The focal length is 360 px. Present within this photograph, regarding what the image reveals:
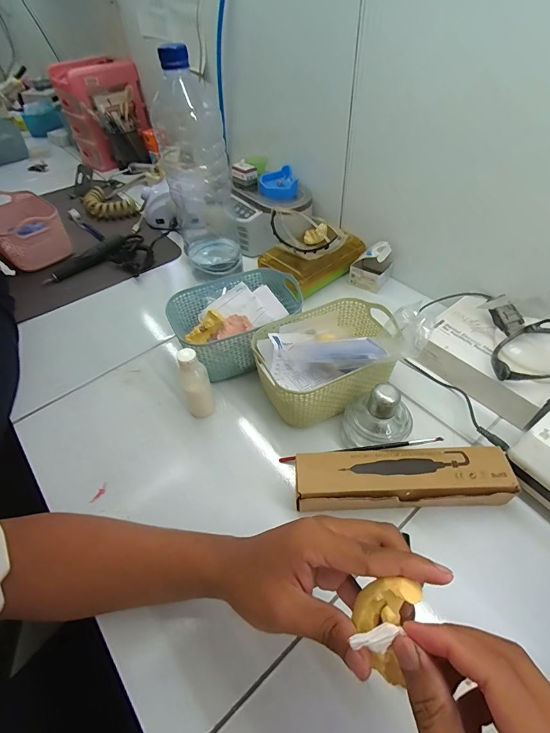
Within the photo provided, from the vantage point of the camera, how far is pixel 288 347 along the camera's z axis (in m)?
0.446

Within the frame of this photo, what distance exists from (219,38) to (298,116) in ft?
0.685

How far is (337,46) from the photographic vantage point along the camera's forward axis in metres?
0.709

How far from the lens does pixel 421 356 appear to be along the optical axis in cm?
48.5

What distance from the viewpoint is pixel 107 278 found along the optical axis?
667mm

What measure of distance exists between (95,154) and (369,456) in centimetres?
118.7

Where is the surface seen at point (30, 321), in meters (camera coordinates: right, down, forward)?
(-0.401, -0.072, 0.603)

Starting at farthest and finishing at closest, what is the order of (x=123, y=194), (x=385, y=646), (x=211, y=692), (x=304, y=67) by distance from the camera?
(x=123, y=194), (x=304, y=67), (x=211, y=692), (x=385, y=646)

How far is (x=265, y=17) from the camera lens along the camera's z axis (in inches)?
25.42

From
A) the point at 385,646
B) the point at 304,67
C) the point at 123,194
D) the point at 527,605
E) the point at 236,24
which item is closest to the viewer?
the point at 385,646

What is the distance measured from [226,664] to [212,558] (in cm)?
11.3

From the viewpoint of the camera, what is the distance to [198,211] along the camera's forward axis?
54.7cm

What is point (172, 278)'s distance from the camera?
2.326 feet

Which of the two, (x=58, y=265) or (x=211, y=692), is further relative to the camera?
(x=58, y=265)

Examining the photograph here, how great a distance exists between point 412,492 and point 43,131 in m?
1.595

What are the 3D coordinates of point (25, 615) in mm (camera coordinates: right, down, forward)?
(-207, 209, 301)

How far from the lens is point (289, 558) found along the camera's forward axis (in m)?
0.228

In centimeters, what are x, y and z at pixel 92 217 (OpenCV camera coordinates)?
(-41.0, -33.2, 82.7)

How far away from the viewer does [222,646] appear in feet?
0.993

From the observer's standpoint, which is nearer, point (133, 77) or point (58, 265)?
point (58, 265)

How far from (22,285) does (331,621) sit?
2.187 feet

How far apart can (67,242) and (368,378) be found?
62.0 cm

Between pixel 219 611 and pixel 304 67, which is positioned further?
pixel 304 67
